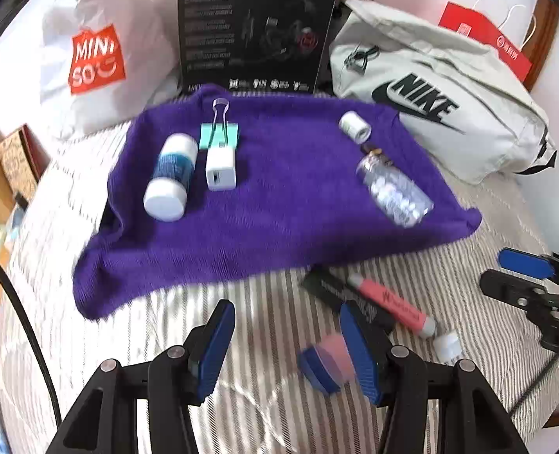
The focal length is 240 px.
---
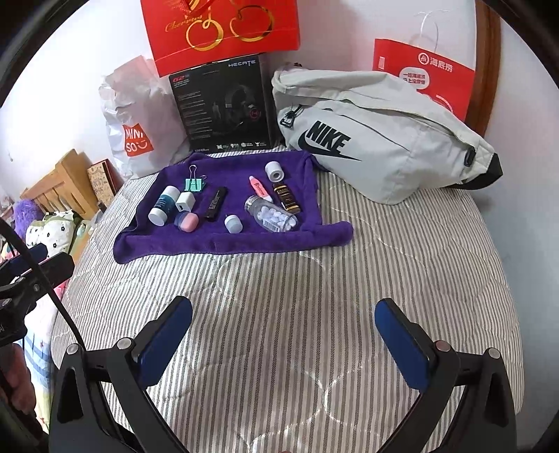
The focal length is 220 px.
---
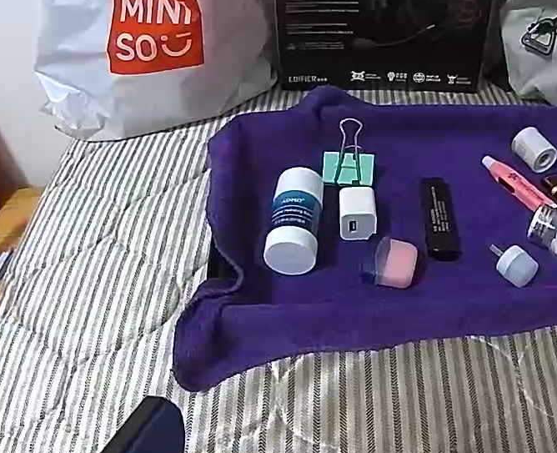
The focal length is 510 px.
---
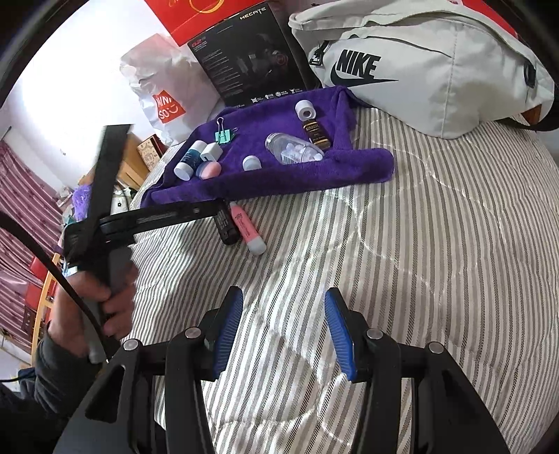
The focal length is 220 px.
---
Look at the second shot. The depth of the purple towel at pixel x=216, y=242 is 29.1 centimeters.
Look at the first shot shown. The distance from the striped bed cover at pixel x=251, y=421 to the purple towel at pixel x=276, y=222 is 15.7 centimeters.
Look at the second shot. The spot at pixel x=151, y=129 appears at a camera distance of 36.9 centimeters.
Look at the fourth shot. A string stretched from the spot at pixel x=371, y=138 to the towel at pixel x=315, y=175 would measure 11.6 centimeters.
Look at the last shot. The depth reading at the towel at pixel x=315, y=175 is 20.5 centimeters.
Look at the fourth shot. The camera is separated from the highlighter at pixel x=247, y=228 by 22.3 centimeters.
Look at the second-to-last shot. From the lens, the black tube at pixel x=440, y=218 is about 36.5 centimeters away.
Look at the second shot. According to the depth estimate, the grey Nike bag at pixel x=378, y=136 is 27.4 centimeters from the camera.
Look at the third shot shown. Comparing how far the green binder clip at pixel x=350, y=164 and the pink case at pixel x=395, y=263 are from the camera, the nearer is the pink case.
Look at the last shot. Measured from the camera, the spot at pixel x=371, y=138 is 24.5 centimeters away.
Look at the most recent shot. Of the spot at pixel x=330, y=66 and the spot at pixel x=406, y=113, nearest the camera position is the spot at pixel x=406, y=113.
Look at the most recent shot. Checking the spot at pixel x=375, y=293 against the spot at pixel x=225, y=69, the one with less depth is the spot at pixel x=375, y=293.
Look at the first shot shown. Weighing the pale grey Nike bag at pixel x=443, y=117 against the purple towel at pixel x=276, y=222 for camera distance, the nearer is the purple towel.
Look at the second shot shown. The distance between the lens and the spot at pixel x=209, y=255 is 31.4 centimeters.
